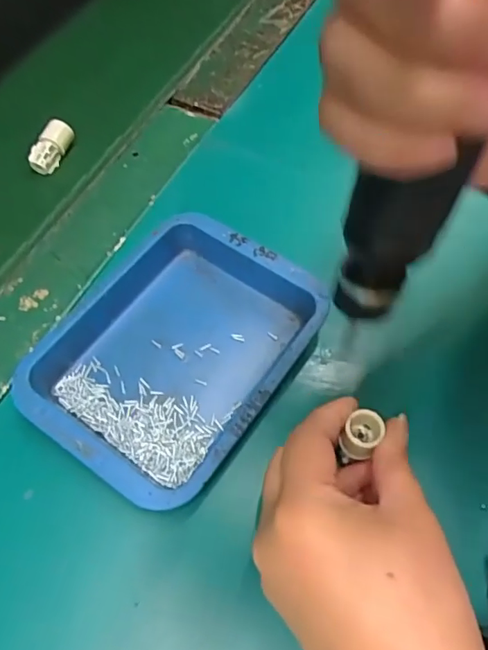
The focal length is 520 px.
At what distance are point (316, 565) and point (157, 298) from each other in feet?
0.626

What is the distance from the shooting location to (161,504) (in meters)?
0.246

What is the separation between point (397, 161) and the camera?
139 millimetres

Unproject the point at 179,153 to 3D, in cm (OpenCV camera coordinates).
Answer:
(-4.9, -12.9, 38.8)

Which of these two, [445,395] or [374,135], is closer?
[374,135]

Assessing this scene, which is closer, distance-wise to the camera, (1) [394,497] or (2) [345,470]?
(1) [394,497]

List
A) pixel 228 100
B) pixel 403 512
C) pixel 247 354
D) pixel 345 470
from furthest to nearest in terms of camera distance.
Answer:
pixel 228 100
pixel 247 354
pixel 345 470
pixel 403 512

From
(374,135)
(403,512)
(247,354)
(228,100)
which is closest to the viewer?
(374,135)

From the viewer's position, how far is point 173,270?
33.5 centimetres

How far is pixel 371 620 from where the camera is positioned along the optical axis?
17.8 cm

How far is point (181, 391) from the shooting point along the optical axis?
294mm

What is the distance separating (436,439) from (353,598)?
0.161 meters

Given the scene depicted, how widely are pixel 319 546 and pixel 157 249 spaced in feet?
0.674

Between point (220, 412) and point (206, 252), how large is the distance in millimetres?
107

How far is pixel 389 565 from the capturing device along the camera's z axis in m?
0.187

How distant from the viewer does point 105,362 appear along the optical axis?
0.303m

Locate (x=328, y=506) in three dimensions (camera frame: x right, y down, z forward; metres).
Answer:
(0.032, 0.070, 0.198)

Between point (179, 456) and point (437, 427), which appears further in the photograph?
point (437, 427)

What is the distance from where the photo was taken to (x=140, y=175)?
14.96 inches

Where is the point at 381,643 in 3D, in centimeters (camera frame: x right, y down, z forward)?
(4.7, 10.8, 17.5)

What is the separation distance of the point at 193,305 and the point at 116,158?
150 mm

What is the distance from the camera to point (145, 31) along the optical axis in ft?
1.792

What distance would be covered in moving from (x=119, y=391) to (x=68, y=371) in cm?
3.4
